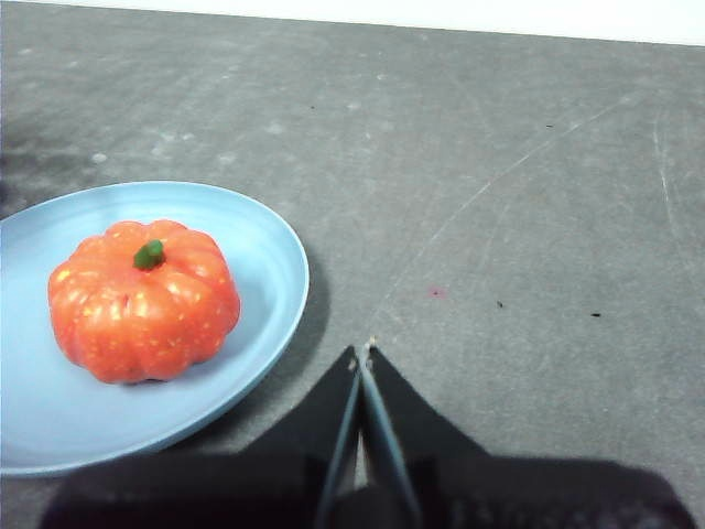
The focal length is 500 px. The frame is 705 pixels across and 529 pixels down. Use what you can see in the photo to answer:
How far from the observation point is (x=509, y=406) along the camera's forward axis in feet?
0.772

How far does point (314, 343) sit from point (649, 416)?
0.164 m

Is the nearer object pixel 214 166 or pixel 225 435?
pixel 225 435

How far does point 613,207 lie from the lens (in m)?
0.359

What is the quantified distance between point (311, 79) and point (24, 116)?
27.4 cm

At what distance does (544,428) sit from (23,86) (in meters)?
0.571

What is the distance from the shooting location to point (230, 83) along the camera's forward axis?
0.523 meters

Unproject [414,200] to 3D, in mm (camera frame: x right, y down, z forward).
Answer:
(39, -46, 365)

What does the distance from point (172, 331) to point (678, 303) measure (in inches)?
10.76

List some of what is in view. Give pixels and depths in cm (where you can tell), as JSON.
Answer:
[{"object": "blue plate", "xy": [277, 330]}, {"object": "pumpkin", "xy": [143, 301], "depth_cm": 20.4}]

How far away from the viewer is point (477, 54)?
1.987ft

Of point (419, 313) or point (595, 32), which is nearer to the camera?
point (419, 313)

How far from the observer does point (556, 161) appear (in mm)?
409

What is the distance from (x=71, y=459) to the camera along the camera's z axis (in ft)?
0.674

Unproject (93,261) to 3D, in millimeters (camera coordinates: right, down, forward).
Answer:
(-117, -1, 218)

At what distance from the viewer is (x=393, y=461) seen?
0.269 feet

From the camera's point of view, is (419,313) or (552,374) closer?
(552,374)

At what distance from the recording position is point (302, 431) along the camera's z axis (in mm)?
85
